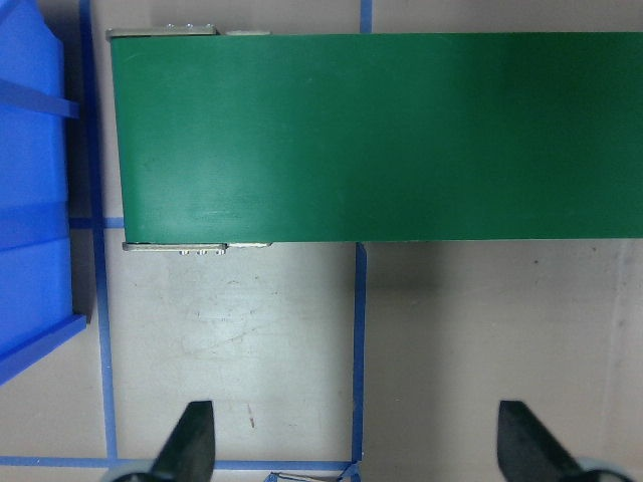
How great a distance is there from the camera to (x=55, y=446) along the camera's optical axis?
1.503 feet

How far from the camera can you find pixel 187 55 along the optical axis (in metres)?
0.34

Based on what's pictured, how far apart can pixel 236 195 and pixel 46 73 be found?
18.2cm

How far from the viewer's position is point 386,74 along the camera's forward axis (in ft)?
1.11

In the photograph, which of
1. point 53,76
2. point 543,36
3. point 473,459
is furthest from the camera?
point 473,459

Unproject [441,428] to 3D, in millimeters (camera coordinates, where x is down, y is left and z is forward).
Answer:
(181, -115, 454)

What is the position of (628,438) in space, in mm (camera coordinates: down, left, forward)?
(193, -300, 456)

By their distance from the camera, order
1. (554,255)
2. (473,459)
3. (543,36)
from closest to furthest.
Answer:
1. (543,36)
2. (554,255)
3. (473,459)

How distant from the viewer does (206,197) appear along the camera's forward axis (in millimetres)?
352

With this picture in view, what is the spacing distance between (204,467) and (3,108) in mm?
304

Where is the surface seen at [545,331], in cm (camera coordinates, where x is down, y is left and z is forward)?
(8.4, -20.8, 43.9)

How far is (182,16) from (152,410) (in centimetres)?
36.3

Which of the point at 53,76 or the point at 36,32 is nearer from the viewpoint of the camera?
the point at 36,32

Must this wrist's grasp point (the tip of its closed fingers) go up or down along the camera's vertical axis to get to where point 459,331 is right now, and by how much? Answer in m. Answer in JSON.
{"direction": "down", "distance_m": 0.026}

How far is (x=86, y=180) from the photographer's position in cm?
41.7

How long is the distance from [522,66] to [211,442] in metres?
0.33

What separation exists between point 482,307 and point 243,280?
0.22 meters

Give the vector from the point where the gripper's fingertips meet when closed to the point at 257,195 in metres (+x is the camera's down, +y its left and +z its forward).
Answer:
(-0.094, 0.063, 0.192)

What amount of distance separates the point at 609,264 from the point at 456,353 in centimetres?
16.2

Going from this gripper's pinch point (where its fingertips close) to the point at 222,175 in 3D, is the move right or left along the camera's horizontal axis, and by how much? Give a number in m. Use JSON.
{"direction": "left", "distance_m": 0.089}

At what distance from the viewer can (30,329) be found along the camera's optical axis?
1.203ft

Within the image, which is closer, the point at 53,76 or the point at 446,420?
the point at 53,76

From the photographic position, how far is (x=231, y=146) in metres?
0.35

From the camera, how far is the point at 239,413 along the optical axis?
0.45 meters

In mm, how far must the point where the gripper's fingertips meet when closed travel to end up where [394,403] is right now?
311

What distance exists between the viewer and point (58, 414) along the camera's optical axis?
45.3cm

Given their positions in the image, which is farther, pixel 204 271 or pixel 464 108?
pixel 204 271
